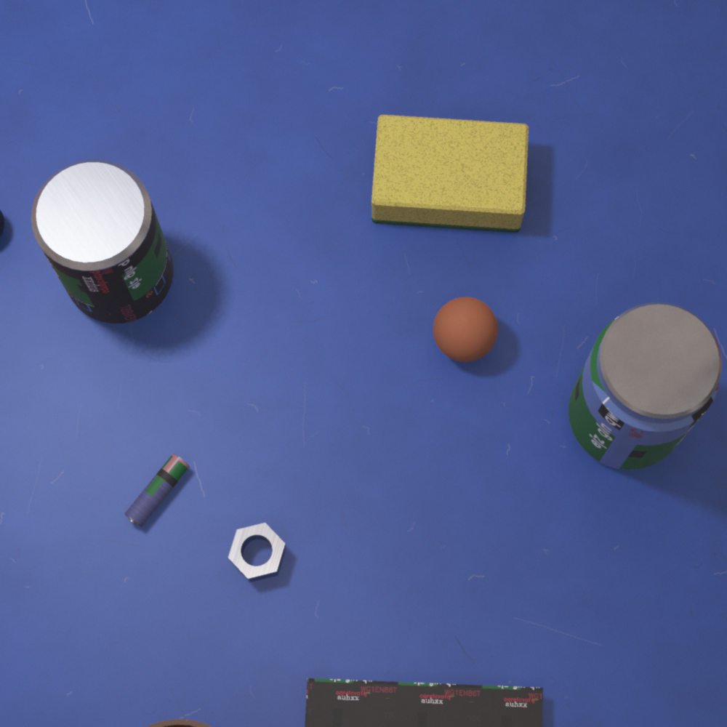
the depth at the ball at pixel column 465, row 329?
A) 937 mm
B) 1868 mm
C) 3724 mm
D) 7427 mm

A

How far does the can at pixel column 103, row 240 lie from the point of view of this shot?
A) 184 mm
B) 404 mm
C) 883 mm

C

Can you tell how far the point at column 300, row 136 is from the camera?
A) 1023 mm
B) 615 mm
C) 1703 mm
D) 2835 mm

A

